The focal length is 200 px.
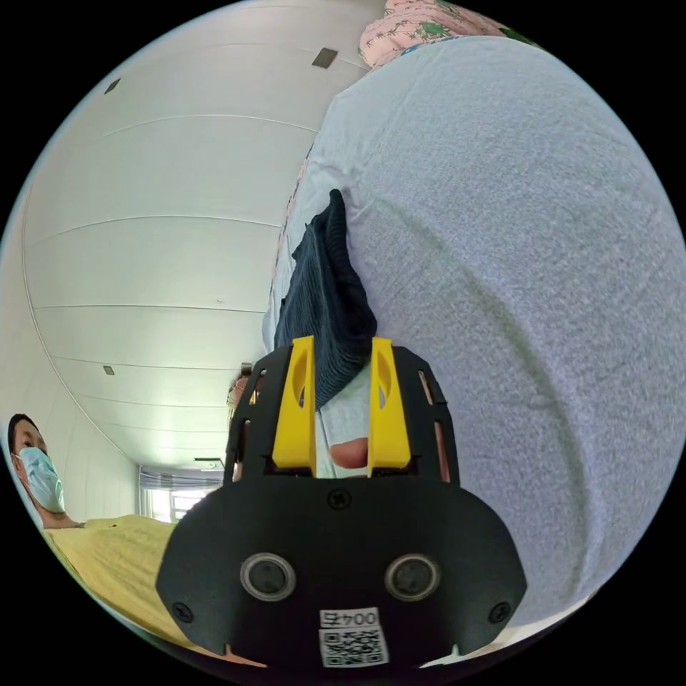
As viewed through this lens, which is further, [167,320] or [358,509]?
[167,320]

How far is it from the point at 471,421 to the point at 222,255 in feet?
4.68

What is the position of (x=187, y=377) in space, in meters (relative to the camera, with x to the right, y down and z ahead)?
(-1.492, 0.292, 1.542)

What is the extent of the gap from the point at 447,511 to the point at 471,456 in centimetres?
9.1

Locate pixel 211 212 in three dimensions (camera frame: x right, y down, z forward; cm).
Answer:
(-78.0, -78.9, 85.4)

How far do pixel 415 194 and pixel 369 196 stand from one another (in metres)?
0.09

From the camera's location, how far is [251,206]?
36.74 inches

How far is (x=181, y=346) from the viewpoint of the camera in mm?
1324

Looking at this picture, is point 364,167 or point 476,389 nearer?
point 476,389

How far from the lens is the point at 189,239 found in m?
0.89

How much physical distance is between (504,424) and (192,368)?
205.3cm

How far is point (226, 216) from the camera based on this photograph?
0.91 meters

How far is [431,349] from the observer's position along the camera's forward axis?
14.5cm

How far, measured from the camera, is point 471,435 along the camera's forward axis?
4.25 inches

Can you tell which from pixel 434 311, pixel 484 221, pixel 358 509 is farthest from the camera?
pixel 434 311

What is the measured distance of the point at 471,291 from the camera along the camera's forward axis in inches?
4.48

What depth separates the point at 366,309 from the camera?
0.21 m

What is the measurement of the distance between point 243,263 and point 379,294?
4.180 ft

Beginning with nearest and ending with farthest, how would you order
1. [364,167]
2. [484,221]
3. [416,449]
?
[416,449]
[484,221]
[364,167]

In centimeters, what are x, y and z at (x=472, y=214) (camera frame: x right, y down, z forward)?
(9.2, -9.4, 10.5)

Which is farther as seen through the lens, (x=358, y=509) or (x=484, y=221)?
(x=484, y=221)

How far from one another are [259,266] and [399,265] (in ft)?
4.23

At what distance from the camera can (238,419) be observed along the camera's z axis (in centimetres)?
7.2
